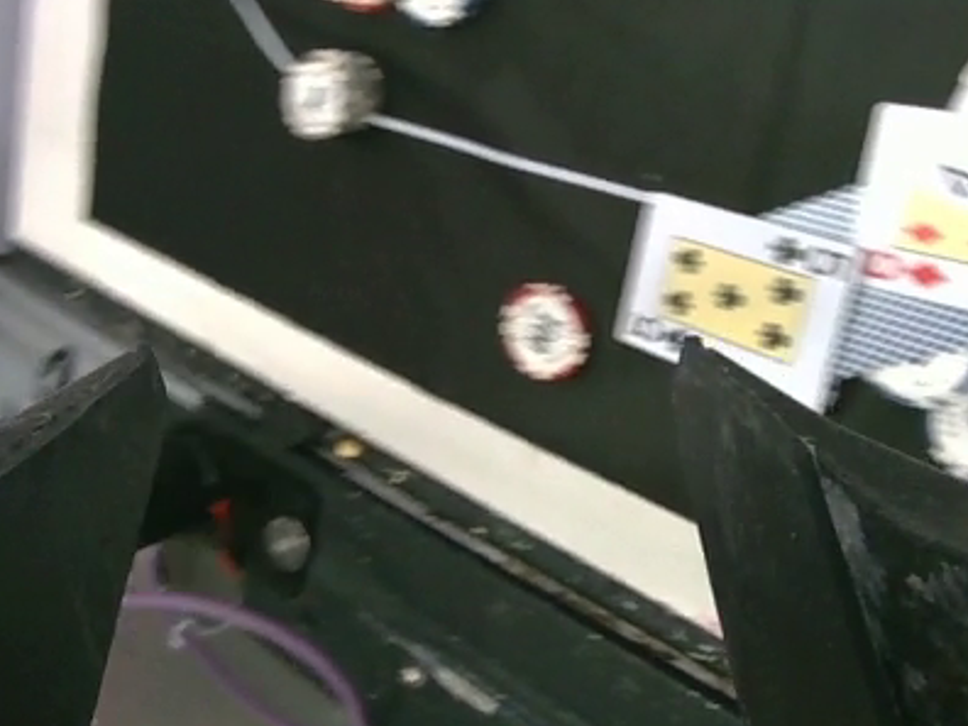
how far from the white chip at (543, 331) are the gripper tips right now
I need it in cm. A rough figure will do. 27
